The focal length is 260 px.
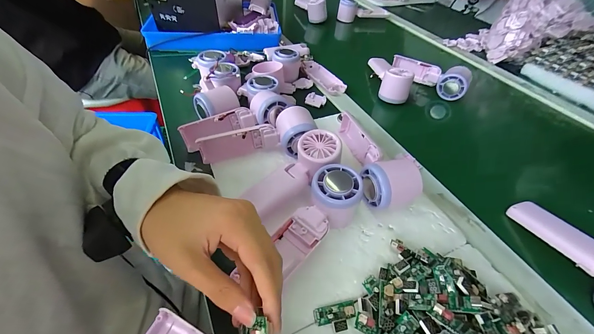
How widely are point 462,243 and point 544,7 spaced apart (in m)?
0.620

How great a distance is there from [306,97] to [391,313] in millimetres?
384

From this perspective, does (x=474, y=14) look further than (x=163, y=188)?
Yes

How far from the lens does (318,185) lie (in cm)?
28.2

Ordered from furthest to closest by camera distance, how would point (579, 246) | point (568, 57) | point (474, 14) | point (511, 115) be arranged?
point (474, 14) > point (511, 115) > point (568, 57) > point (579, 246)

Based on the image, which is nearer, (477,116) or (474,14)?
(477,116)

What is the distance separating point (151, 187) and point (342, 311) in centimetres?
20.3

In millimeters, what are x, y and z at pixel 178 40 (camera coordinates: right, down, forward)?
(-269, -287, 591)

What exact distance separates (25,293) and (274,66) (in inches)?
16.78

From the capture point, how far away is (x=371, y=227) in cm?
30.9

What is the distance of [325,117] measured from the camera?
0.454 m

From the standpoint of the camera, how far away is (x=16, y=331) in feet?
0.566

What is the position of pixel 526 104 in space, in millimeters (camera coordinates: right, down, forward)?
(569, -154, 647)

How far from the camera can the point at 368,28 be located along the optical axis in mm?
846

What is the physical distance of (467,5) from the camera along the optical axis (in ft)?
3.416

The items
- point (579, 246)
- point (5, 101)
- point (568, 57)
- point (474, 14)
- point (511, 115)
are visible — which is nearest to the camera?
point (5, 101)

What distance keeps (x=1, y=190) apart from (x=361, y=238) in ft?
1.000

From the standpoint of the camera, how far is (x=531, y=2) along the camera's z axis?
0.584 meters

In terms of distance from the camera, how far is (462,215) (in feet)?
1.119

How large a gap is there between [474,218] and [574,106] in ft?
1.515

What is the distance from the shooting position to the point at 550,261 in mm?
315

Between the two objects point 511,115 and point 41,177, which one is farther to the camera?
point 511,115

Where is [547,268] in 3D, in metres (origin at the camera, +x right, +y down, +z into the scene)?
(0.303, 0.123, 0.316)
